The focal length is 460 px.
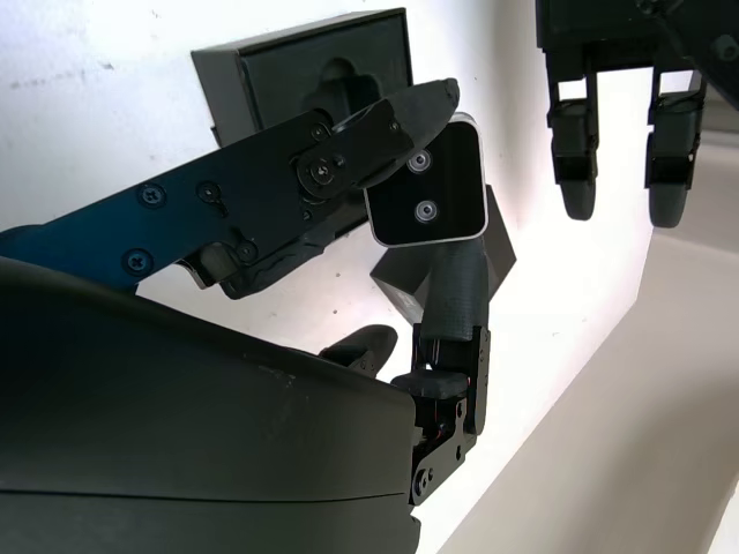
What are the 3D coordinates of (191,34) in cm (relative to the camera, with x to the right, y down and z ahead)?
(-7.5, -9.7, 17.9)

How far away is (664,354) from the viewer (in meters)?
1.061

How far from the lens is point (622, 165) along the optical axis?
22.72 inches

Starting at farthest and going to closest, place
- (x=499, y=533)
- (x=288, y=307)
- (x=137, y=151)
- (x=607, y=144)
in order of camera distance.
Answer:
1. (x=499, y=533)
2. (x=607, y=144)
3. (x=288, y=307)
4. (x=137, y=151)

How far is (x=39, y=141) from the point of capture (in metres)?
0.158

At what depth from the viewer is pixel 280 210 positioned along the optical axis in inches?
3.37

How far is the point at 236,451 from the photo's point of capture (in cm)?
6.3

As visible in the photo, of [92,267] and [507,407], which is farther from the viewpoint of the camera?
[507,407]

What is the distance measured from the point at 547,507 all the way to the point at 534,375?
334 millimetres

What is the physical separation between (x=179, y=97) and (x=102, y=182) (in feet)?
0.151

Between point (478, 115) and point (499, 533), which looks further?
point (499, 533)

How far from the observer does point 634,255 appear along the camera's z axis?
2.559 feet

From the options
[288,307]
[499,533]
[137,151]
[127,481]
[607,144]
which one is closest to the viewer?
[127,481]

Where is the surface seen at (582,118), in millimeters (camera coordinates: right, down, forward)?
(125, -98, 277)

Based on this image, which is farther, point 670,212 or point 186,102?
point 670,212

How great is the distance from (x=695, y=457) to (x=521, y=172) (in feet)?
2.655

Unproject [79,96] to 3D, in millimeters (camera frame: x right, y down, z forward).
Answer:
(-108, -65, 161)

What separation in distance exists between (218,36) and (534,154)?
11.81 inches

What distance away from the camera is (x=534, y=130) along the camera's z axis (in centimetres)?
39.1

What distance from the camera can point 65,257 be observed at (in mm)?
63

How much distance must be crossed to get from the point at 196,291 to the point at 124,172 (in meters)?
0.065

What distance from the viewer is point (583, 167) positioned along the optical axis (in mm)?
300

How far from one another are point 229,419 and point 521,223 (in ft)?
1.358
